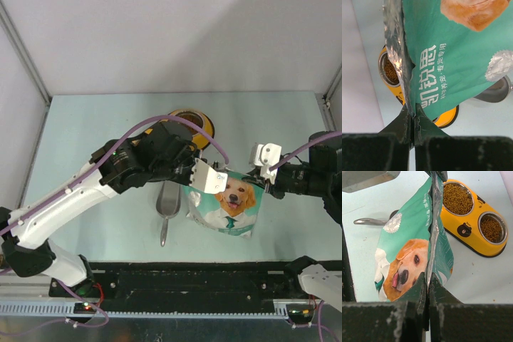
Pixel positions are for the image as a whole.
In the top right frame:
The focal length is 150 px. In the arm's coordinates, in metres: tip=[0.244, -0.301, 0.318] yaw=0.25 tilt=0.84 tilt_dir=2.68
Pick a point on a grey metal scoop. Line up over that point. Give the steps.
Grey metal scoop: at (498, 91)
Spot straight below the gripper: (496, 58)
Offset right in the picture ≈ 0.022 m
Offset up in the picture ≈ -0.070 m
Picture right, in the arm's axes = (cos(yaw), sin(yaw)) = (cos(0.25), sin(0.25)) = (0.969, 0.247)
Picture up, in the arm's axes = (-sin(yaw), cos(yaw)) = (-0.247, 0.969)
Move = offset right × picture right + offset up × picture up = 0.022 × (0.969, 0.247) + (-0.070) × (-0.247, 0.969) = (0.039, -0.062) m
Goal = tip + move = (0.244, -0.301) + (0.039, -0.062) = (0.283, -0.363) m
Distance to move = √(0.039² + (-0.062)²) = 0.073 m
Lined up to begin with (within 0.02 m)? 0.073 ≥ 0.02, so no
